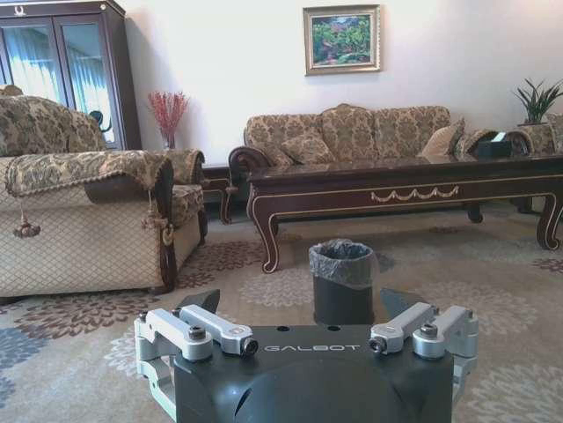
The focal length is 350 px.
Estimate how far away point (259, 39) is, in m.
3.51
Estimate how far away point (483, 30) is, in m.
3.56
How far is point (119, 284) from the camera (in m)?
1.57
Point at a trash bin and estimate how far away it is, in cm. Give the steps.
Pixel: (343, 264)
Endpoints: (313, 282), (371, 282)
Size in the image = 371 − 313 = 58 px
Physical size ≈ 20.2 cm
Depth = focal length × physical size / size in the image = 350 × 20.2 / 58 = 121.9 cm
